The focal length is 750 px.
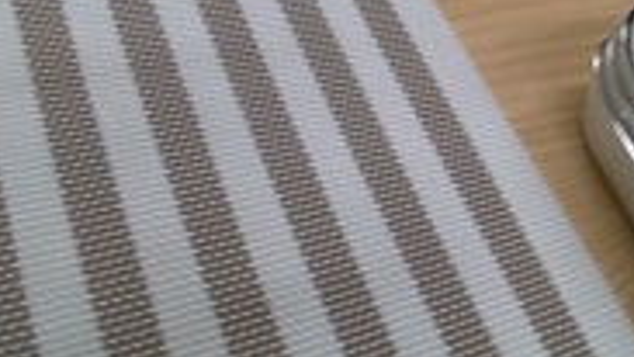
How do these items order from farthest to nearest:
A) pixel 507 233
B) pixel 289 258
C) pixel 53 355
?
pixel 507 233
pixel 289 258
pixel 53 355

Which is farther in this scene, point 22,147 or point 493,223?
point 493,223

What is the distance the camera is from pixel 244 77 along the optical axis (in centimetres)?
18.4

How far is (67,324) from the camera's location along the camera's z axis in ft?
0.463

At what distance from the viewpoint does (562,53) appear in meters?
0.226

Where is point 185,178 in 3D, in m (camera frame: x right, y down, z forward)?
(-0.029, 0.000, 0.165)

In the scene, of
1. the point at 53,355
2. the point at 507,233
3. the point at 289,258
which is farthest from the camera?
the point at 507,233

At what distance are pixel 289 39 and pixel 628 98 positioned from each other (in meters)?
0.087

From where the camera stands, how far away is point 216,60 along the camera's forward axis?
18.4 centimetres

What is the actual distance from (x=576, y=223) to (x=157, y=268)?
0.347 feet

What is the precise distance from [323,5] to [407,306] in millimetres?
87

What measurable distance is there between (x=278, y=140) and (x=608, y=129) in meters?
0.086

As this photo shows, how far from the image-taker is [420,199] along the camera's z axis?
181 mm

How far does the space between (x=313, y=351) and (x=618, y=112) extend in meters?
0.100

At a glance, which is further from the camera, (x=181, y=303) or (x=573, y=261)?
(x=573, y=261)

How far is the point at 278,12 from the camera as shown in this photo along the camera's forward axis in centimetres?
19.9

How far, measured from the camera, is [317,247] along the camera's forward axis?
0.166 m

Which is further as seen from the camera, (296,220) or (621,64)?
(621,64)

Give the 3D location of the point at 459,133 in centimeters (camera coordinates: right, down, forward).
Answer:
(3.6, -1.2, 19.6)

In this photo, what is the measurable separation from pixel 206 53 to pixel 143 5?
0.021m

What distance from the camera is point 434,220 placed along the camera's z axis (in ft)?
0.588

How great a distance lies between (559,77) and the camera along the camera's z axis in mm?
220

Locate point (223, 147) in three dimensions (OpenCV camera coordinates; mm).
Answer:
(-22, -7, 172)
